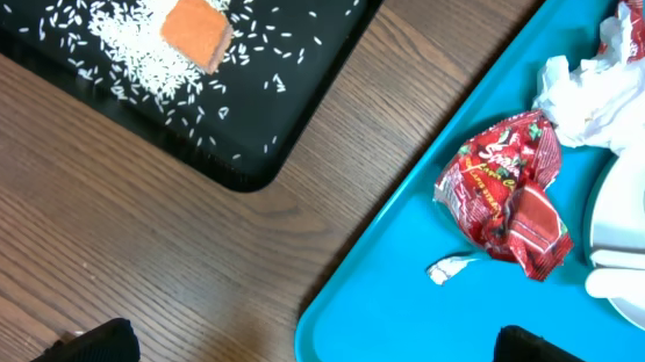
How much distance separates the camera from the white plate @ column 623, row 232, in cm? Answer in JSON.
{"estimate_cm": 29.9}
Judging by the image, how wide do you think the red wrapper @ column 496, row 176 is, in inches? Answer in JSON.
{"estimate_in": 4.4}
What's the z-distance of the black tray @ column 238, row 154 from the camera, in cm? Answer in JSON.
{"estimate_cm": 28.8}
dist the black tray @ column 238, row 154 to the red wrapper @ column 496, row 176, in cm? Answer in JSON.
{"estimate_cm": 19.3}
